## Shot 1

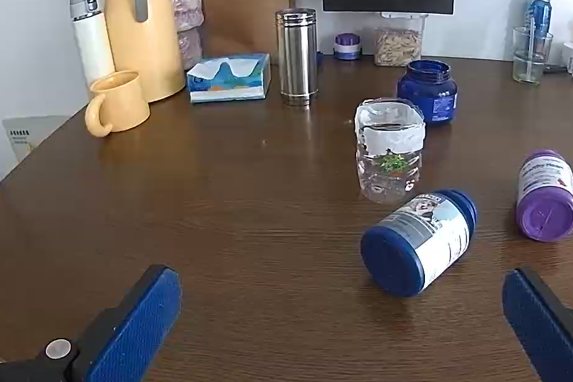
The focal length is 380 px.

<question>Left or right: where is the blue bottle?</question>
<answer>Right.</answer>
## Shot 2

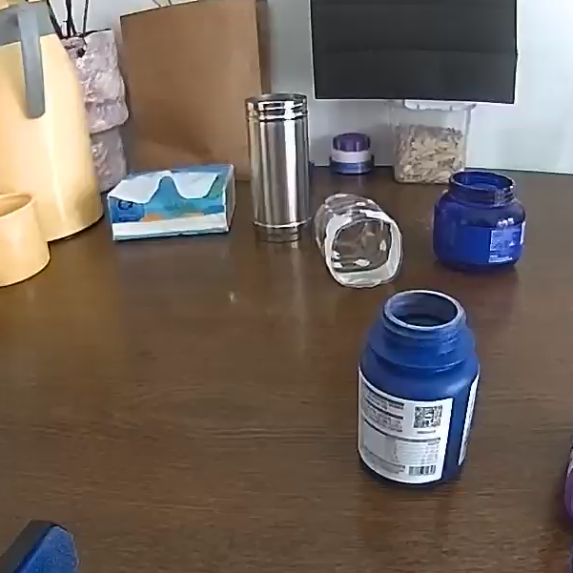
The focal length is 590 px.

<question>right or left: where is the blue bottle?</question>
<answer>Right.</answer>
